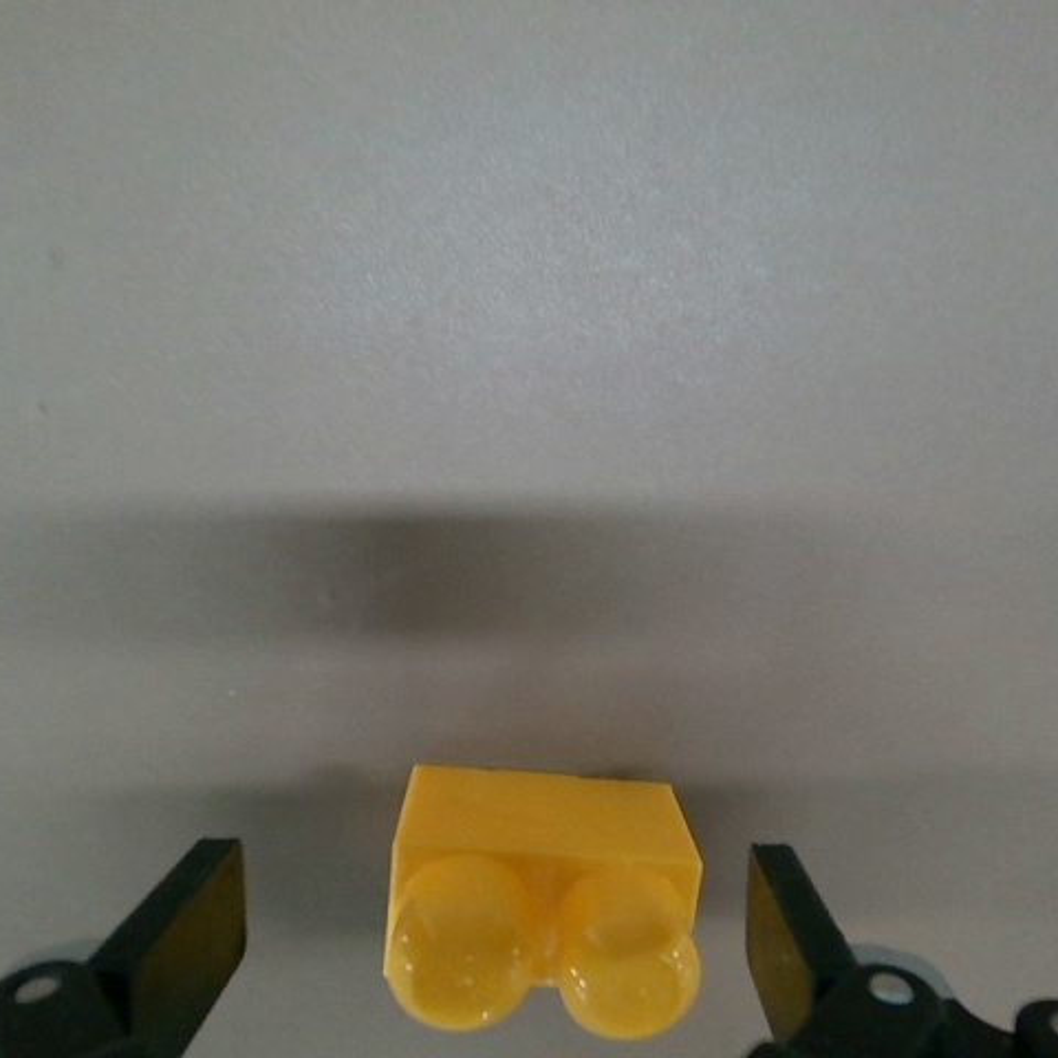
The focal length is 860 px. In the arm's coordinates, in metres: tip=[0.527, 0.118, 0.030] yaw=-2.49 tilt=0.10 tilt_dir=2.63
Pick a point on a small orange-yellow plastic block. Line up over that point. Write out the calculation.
Small orange-yellow plastic block: at (530, 876)
Where the gripper would land: (500, 852)
Offset right in the image ≈ 0.006 m
Offset up in the image ≈ -0.004 m
Image right, in the arm's axes = (cos(yaw), sin(yaw)) = (cos(-2.49), sin(-2.49)) = (-0.795, -0.606)
Image up, in the arm's axes = (-sin(yaw), cos(yaw)) = (0.606, -0.795)
Move = offset right · image right + offset up · image up = 0.006 · (-0.795, -0.606) + (-0.004) · (0.606, -0.795) = (-0.007, 0.000) m
Goal = tip + move = (0.527, 0.118) + (-0.007, 0.000) = (0.520, 0.118) m
Length of the move = √((-0.007)² + 0.000²) = 0.007 m
Already lined up (within 0.02 m)? 0.007 < 0.02, so yes
